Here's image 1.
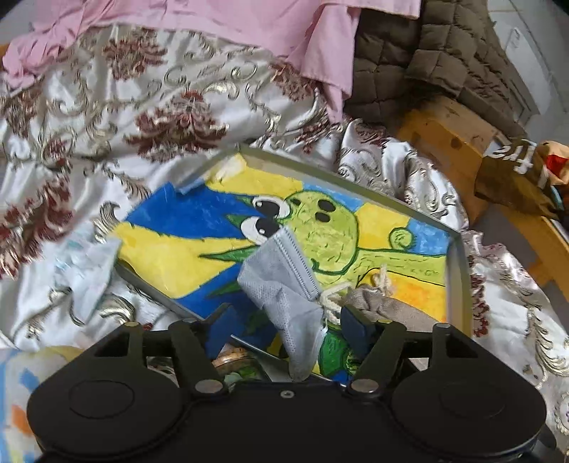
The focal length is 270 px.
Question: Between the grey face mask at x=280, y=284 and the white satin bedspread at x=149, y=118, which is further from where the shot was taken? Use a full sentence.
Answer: Between the white satin bedspread at x=149, y=118 and the grey face mask at x=280, y=284, the one lying at greater depth is the white satin bedspread.

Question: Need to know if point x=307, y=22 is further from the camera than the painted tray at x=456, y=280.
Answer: yes

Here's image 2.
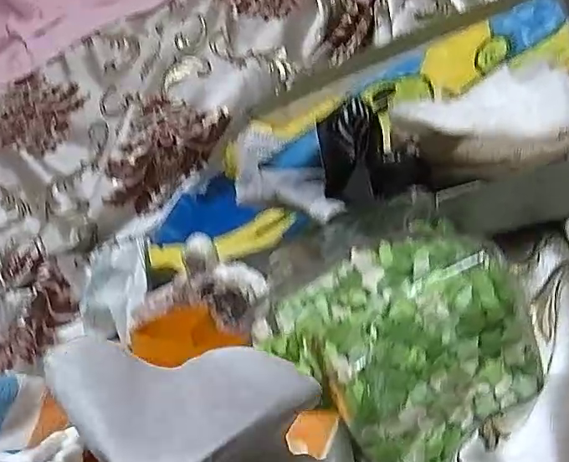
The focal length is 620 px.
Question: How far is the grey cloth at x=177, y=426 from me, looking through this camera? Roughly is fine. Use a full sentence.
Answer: Relative to the camera, the grey cloth at x=177, y=426 sits at a depth of 130 mm.

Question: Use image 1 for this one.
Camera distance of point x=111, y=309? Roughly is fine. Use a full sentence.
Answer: The camera is separated from point x=111, y=309 by 189 mm.

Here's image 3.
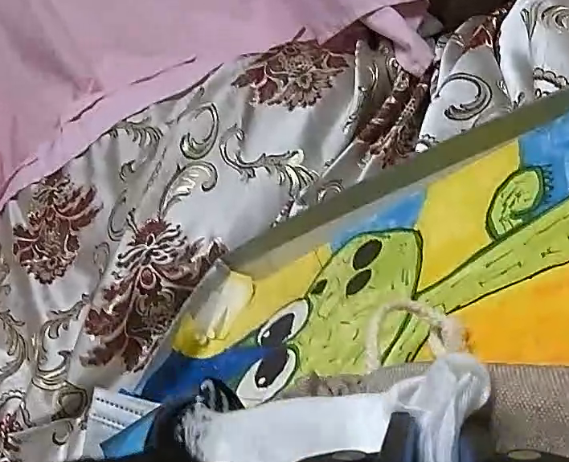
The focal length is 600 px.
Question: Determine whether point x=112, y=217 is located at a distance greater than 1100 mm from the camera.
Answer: no

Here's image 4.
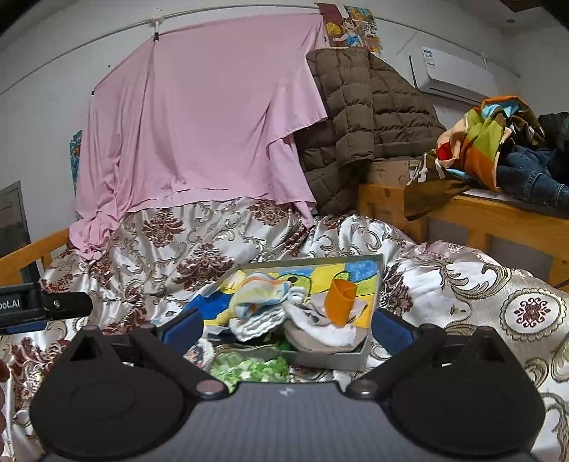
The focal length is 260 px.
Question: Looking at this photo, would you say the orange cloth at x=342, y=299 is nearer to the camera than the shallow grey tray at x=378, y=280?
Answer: yes

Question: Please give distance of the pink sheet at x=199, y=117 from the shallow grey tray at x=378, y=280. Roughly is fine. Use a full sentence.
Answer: Measured in 3D, the distance from the pink sheet at x=199, y=117 to the shallow grey tray at x=378, y=280 is 1068 mm.

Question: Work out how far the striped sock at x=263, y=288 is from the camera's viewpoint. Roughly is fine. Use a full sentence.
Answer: In this image, the depth of the striped sock at x=263, y=288 is roughly 364 mm.

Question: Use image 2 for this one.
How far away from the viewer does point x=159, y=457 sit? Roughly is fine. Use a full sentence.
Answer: The distance from the camera to point x=159, y=457 is 122 mm.

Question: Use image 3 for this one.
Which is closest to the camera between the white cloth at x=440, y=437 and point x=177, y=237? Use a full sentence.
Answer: Of the white cloth at x=440, y=437 and point x=177, y=237, the shallower in depth is the white cloth at x=440, y=437.

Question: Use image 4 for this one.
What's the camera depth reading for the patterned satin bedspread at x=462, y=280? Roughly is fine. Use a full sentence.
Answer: Seen from the camera, the patterned satin bedspread at x=462, y=280 lies at a depth of 294 mm.

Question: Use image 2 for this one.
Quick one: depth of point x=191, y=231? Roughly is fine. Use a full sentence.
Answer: Seen from the camera, point x=191, y=231 lies at a depth of 523 mm.

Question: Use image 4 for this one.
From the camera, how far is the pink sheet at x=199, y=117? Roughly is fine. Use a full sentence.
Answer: In camera coordinates, the pink sheet at x=199, y=117 has a depth of 1073 mm.

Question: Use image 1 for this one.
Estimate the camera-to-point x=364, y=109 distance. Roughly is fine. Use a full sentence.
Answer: The depth of point x=364, y=109 is 605 mm.

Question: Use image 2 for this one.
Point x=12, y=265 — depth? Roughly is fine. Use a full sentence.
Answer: The camera is separated from point x=12, y=265 by 624 mm.

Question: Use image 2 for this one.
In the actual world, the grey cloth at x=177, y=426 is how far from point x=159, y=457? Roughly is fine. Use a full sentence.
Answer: The distance of the grey cloth at x=177, y=426 from point x=159, y=457 is about 9 mm.

